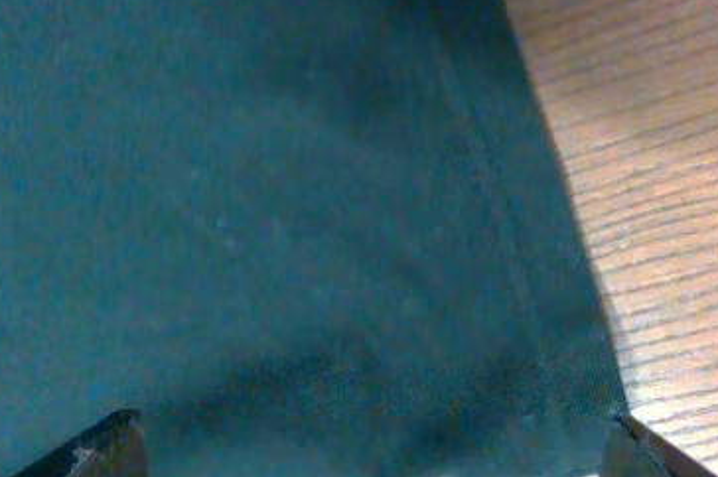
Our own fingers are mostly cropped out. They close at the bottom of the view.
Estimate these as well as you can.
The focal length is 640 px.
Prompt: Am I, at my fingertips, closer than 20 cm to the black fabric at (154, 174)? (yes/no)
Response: Yes

